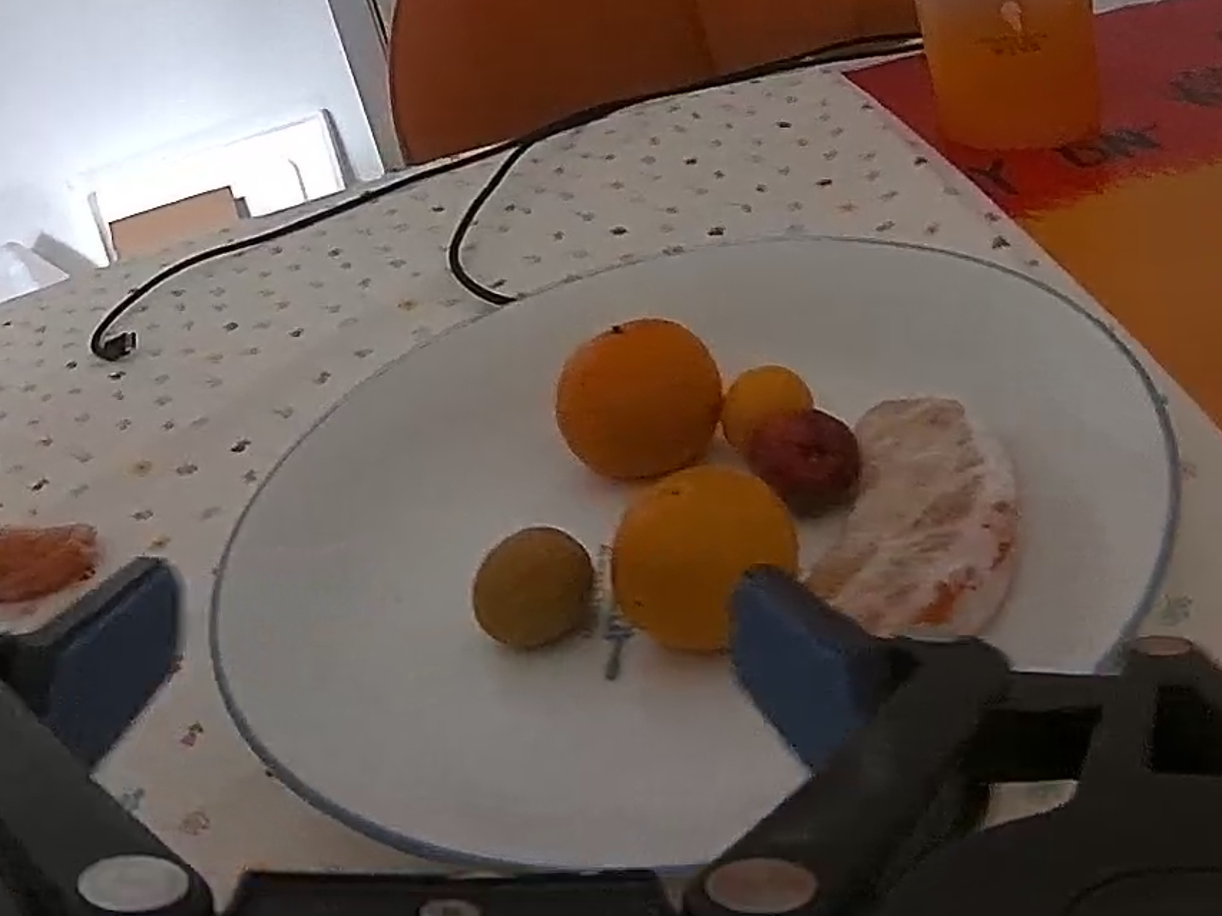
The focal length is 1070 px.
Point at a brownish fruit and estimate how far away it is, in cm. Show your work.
Position in the image: (535, 587)
Opposite edges: (472, 589), (593, 589)
Size in pixels = 593 - 472 = 121 px
Physical size: about 2.7 cm
Depth = focal length * physical size / size in pixels = 1070 * 2.7 / 121 = 23.9 cm
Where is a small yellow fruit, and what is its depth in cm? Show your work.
Position in the image: (765, 392)
Opposite edges: (722, 429), (799, 377)
Size in pixels = sqrt((799 - 722)^2 + (429 - 377)^2) = 93 px
Physical size: about 2.4 cm
Depth = focal length * physical size / size in pixels = 1070 * 2.4 / 93 = 27.6 cm
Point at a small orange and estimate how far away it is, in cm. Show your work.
Position in the image: (638, 392)
Opposite edges: (556, 400), (721, 400)
Size in pixels = 721 - 556 = 165 px
Physical size: about 4.2 cm
Depth = focal length * physical size / size in pixels = 1070 * 4.2 / 165 = 27.2 cm
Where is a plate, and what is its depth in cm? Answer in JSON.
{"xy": [351, 658], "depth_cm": 22.9}
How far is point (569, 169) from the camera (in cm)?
53.5
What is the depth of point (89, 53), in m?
1.782
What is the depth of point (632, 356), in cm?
27.0
